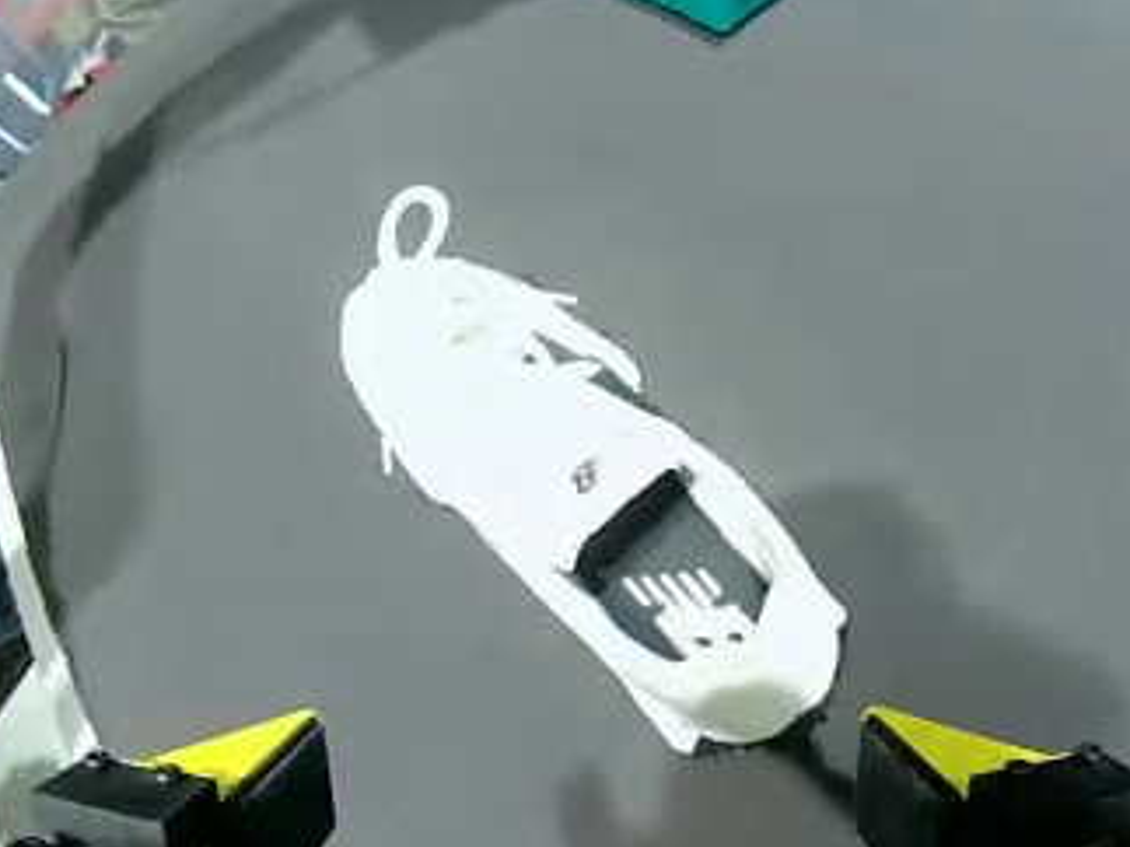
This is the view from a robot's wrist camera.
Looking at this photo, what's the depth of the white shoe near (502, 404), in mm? 274 mm
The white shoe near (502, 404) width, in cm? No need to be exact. 7 cm
